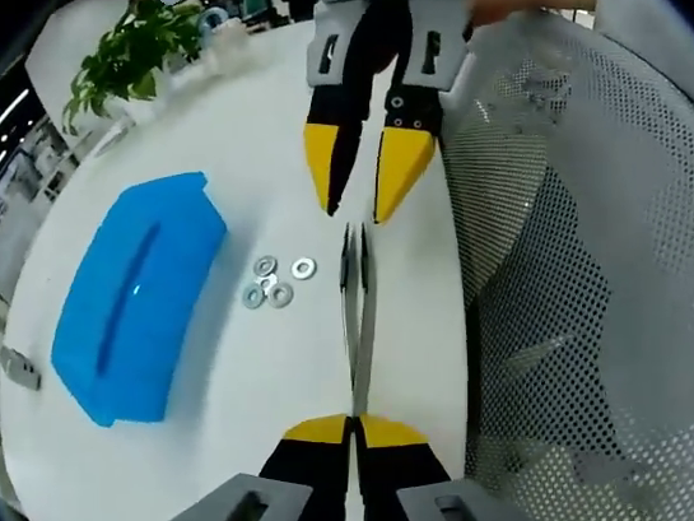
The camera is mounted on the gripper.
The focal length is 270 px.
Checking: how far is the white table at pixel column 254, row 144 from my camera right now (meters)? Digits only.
0.26
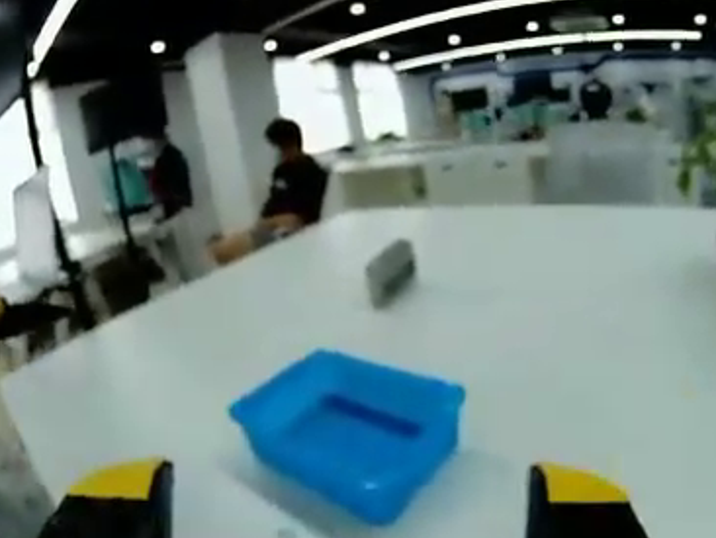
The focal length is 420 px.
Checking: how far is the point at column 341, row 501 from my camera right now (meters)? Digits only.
0.27
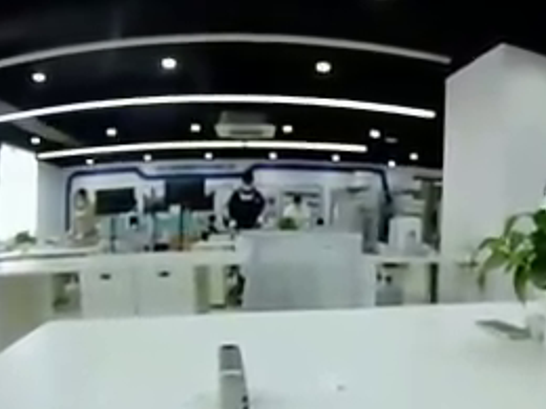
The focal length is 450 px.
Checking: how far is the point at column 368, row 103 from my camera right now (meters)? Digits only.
4.96
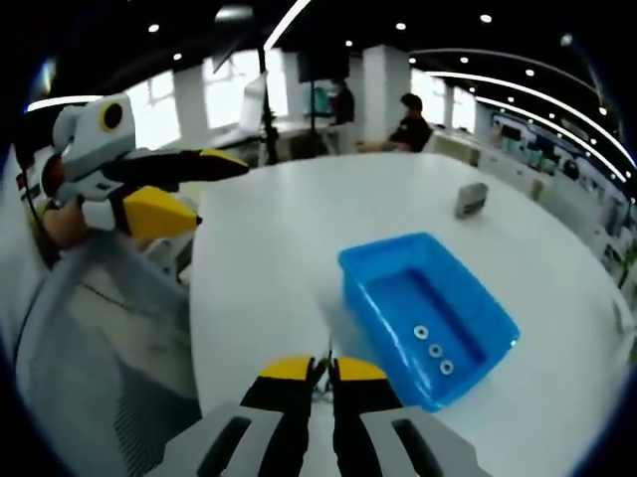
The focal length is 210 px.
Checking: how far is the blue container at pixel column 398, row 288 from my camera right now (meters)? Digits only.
0.24
